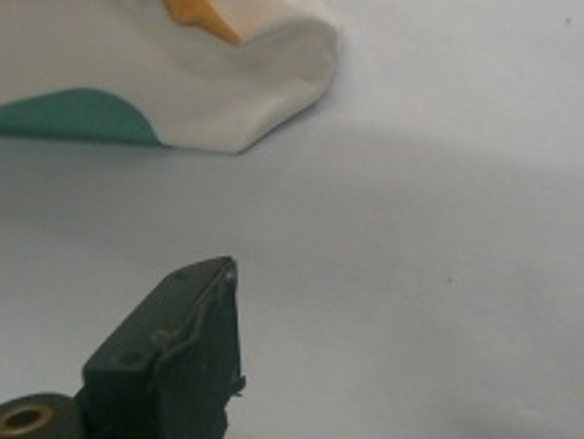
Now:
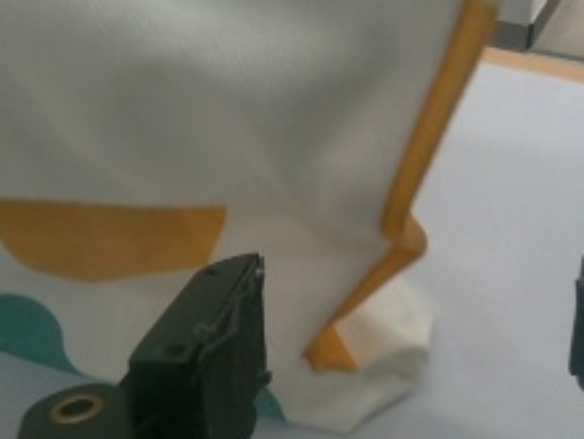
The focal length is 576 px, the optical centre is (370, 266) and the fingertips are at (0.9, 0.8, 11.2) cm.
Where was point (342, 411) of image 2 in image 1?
[230, 122]
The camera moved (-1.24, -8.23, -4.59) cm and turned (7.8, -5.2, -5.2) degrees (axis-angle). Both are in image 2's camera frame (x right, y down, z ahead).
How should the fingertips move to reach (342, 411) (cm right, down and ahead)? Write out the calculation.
In image 1: (230, 122)
Lens distortion: small
Corrected for the turn = (230, 122) rotated by (-7.8, 5.2, 5.2) degrees = (297, 195)
Parallax in y = 195 - 411 = -216 px
Pixels from centre = 195 - 266 = -71 px
Depth = (focal length · move down - pixels from centre · move ahead) / parallax = (576 · (-8.23) - (-71) · (-4.59)) / (-216) = (-4740.48 - 325.89) / (-216) = -5066.37 / (-216) = 23.5 cm
Right of the camera = (x - centre x) · depth / focal length = (342 - 370) · 23.5 / 576 = -1.1 cm
Down from the camera = (y - centre y) · depth / focal length = (411 - 266) · 23.5 / 576 = 5.9 cm
Offset = (right, down, depth) - fingertips = (-1.1, 5.9, 23.5) - (0.9, 0.8, 11.2) = (-2.0, 5.1, 12.3) cm
Between the fingers? no
